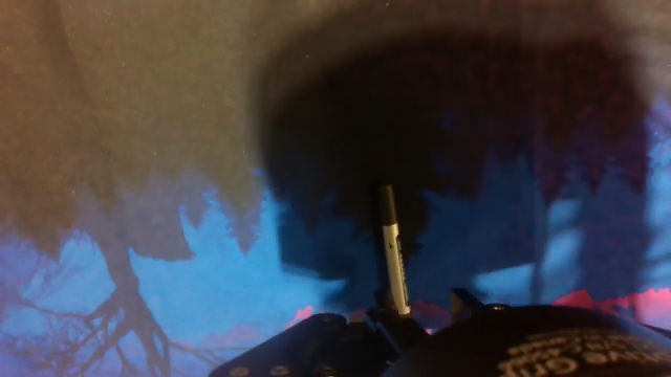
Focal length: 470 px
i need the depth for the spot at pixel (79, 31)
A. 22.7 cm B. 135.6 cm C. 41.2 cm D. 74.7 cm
A
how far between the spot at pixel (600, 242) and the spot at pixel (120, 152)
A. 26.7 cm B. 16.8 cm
A
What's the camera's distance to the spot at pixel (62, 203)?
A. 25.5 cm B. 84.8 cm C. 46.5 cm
A
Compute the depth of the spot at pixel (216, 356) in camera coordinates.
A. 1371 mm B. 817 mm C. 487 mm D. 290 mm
D
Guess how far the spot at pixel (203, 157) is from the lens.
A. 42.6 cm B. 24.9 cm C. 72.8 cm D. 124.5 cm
B
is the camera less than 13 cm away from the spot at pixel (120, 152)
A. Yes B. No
B
